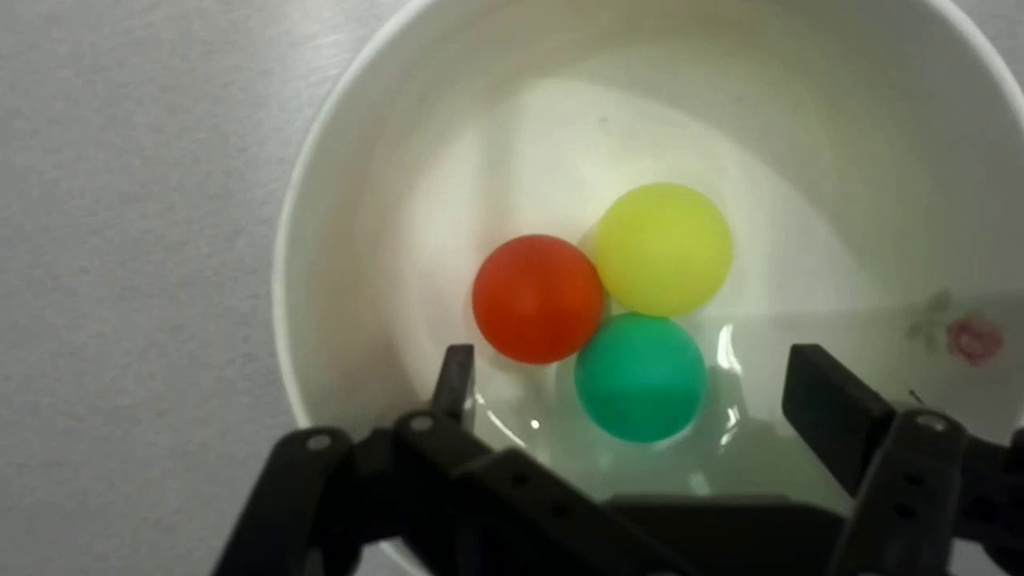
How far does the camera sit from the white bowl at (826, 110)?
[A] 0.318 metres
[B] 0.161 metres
[B] 0.161 metres
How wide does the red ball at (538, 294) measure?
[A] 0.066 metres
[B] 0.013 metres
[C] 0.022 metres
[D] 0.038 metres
[D] 0.038 metres
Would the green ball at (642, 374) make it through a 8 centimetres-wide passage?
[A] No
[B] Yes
[B] Yes
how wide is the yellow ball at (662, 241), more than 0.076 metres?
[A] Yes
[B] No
[B] No
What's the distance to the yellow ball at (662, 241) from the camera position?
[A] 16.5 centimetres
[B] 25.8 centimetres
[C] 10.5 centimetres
[A] 16.5 centimetres
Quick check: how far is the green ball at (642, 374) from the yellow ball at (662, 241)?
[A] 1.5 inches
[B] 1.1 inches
[A] 1.5 inches
